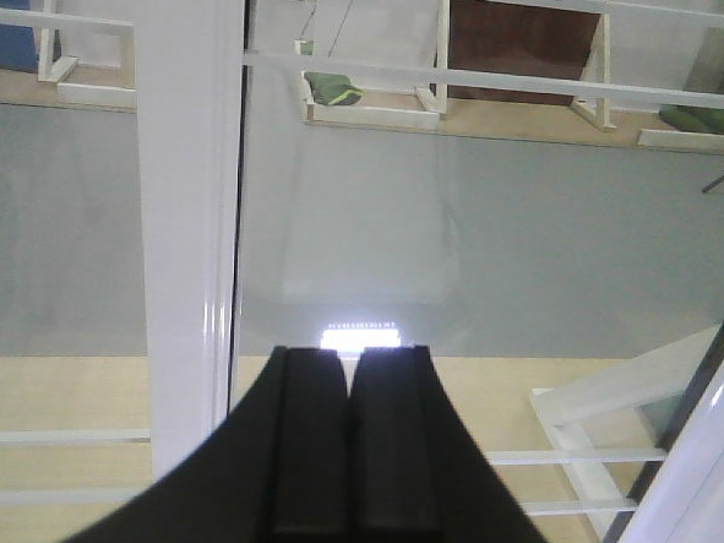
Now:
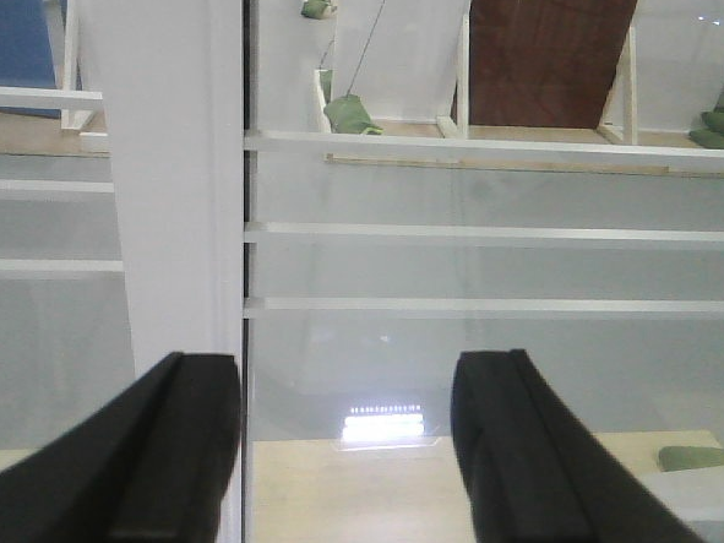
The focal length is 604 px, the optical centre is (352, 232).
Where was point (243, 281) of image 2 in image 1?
[244, 17]
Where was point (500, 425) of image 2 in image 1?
on the gripper
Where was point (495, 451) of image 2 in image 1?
on the gripper
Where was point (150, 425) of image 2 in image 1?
on the gripper
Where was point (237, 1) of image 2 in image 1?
out of view
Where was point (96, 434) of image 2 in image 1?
on the gripper
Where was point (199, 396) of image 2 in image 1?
on the gripper
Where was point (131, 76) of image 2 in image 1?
out of view
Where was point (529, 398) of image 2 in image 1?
on the gripper
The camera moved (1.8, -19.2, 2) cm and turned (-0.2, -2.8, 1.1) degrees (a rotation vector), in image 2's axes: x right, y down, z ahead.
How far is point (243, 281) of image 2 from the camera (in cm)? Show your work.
In image 1: (244, 17)
Lens distortion: small
With the camera's turn undone = (244, 17) rotated by (0.2, 2.8, -1.1) degrees = (270, 18)
Shift in y = 18 - 281 = -263 px
Pixels from centre = 18 - 232 = -214 px
Depth = (focal length × move down - pixels from centre × move ahead) / shift = (604 × (-19.2) - (-214) × 2) / (-263) = (-11596.8 - (-428)) / (-263) = -11168.8 / (-263) = 42.5 cm
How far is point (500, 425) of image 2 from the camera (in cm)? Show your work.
In image 1: it moves with the camera, so can't triangulate
Depth by eye ≈ 9.0 cm
